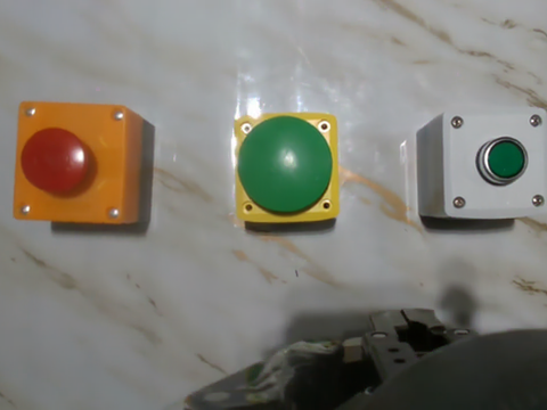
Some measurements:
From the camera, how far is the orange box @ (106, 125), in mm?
Approximately 343 mm.
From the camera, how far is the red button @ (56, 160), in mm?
Approximately 321 mm.
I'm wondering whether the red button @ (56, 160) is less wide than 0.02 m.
no
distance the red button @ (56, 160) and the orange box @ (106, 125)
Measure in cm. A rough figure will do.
Straight line: 4 cm.
